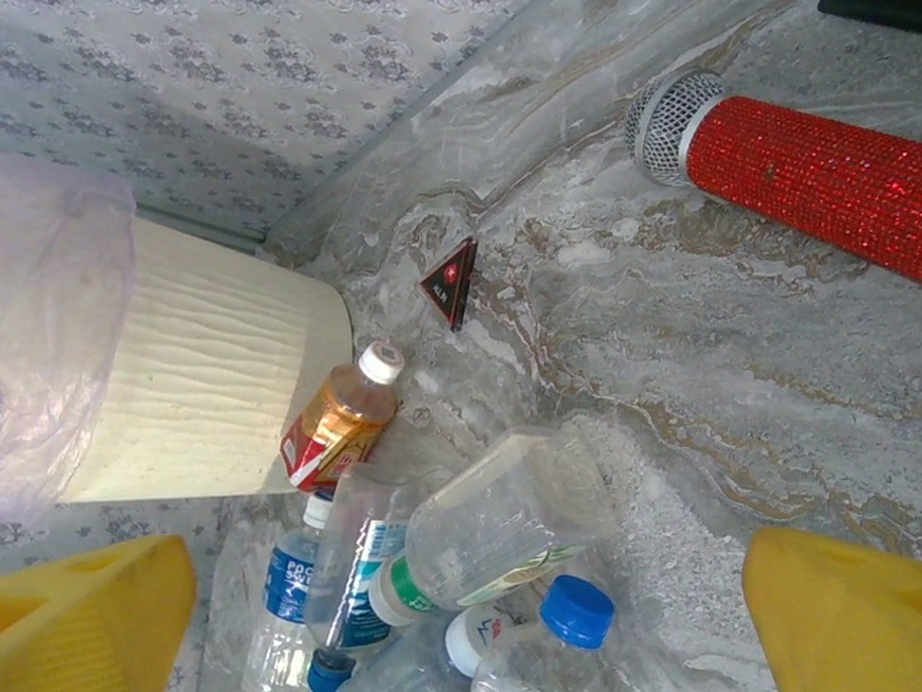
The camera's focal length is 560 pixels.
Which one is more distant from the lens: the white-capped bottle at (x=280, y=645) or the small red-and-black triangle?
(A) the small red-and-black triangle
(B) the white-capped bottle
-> (B) the white-capped bottle
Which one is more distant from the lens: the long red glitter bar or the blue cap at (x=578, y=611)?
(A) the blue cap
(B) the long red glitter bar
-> (A) the blue cap
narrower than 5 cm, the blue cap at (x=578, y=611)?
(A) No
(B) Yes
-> (B) Yes
